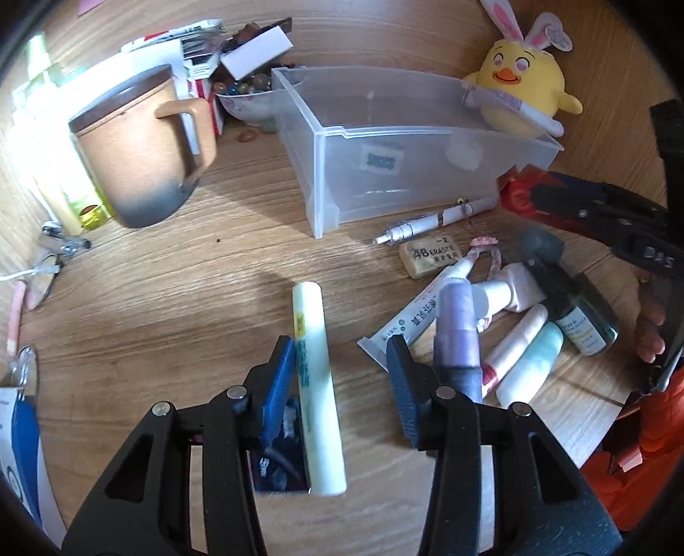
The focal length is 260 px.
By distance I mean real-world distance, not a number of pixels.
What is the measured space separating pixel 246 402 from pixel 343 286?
97mm

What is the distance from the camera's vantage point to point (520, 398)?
109 mm

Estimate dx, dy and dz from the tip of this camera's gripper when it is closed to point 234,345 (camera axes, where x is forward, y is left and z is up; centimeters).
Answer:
(0.1, 5.8, -0.3)

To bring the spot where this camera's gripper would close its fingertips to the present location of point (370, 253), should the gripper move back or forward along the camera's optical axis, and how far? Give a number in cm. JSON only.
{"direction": "forward", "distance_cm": 4.0}

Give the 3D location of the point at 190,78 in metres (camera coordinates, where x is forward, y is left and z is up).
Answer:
(0.159, 0.141, 0.184)

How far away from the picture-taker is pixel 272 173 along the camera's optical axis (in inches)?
8.34

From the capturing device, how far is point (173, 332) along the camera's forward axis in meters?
0.131

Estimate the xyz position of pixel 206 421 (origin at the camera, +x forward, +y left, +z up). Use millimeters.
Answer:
(58, 38, -40)

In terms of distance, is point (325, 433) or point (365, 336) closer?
point (325, 433)

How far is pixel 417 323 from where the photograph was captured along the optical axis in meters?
0.134

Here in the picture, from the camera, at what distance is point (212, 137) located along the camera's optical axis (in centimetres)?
14.1

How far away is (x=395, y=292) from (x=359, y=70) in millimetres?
228

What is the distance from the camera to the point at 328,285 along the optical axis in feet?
0.512

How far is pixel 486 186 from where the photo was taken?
0.197 metres

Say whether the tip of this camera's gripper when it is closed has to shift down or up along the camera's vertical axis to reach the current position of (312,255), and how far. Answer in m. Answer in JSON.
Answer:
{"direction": "up", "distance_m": 0.048}

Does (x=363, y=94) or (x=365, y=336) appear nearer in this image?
(x=365, y=336)

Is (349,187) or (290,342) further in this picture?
(349,187)

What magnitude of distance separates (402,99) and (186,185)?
25.0 centimetres

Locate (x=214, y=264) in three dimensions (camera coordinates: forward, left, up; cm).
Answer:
(15.9, 8.4, 0.8)

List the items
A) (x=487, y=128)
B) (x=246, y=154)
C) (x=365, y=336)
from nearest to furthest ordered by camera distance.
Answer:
(x=365, y=336)
(x=246, y=154)
(x=487, y=128)

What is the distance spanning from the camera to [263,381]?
0.082 m

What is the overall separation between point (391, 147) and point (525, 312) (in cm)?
14.2

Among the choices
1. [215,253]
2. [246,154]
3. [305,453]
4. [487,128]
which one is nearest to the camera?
[305,453]

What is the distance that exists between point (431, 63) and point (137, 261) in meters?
0.472

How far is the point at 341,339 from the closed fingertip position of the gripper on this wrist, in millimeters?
8

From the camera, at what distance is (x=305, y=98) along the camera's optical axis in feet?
0.736

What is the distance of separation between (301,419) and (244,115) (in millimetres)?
287
